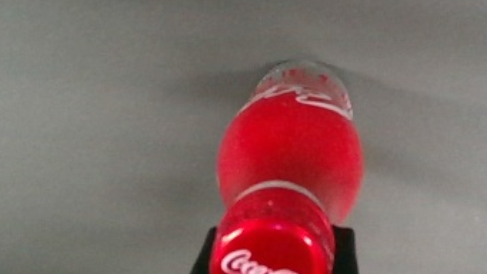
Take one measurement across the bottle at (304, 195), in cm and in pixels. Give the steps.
Real size ≈ 4.3 cm
Endpoints: (221, 189), (355, 199)
Size in pixels = sqrt((355 - 221)^2 + (199 - 189)^2) = 134 px
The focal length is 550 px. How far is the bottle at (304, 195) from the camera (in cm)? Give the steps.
Distance = focal length * real size / size in pixels = 550 * 4.3 / 134 = 17.6 cm
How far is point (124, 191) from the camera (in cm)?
30.3
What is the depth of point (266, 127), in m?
0.175
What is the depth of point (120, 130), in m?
0.298
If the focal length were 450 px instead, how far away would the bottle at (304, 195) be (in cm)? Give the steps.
Distance = focal length * real size / size in pixels = 450 * 4.3 / 134 = 14.4 cm
